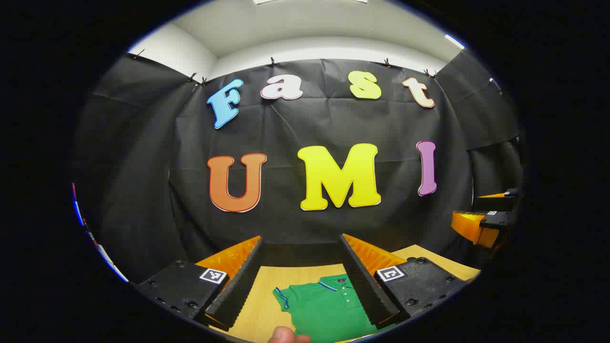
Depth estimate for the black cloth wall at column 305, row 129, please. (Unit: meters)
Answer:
0.743m
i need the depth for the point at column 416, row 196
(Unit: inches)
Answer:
24.6in
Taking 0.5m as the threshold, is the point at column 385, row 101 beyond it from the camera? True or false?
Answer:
True
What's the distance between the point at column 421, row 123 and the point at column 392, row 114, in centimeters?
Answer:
22.3cm
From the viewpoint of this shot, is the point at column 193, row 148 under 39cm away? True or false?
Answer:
False
